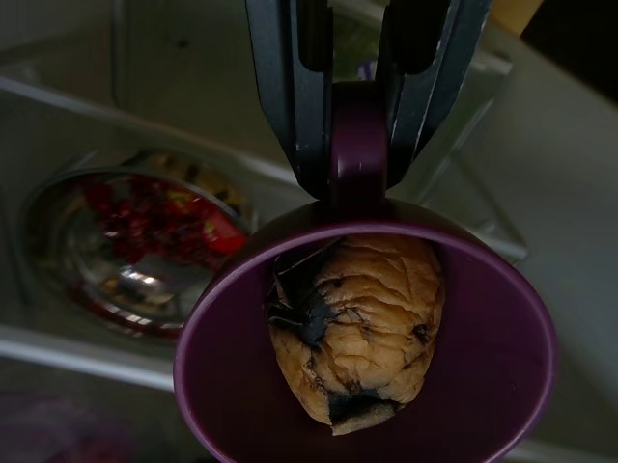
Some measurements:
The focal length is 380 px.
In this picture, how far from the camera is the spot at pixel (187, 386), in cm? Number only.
10.4

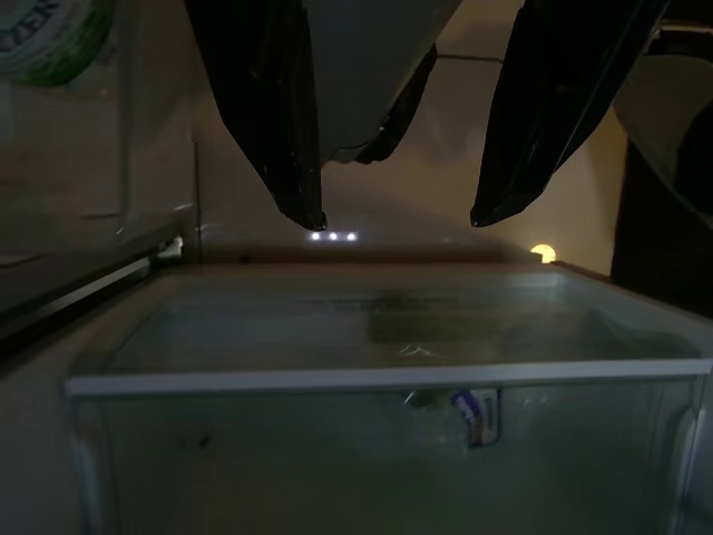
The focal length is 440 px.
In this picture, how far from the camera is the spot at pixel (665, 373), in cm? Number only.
33.4

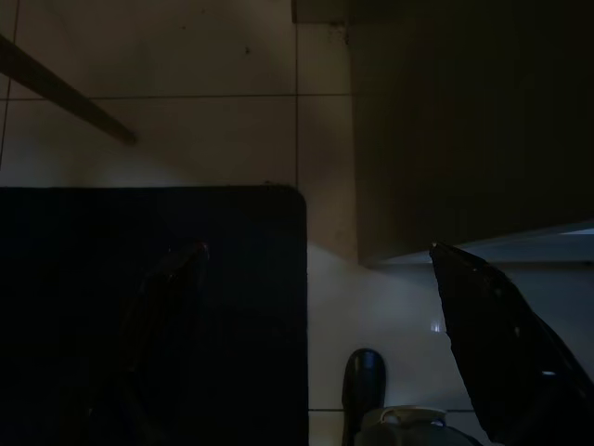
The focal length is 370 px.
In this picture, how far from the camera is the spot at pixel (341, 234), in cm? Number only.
68.8

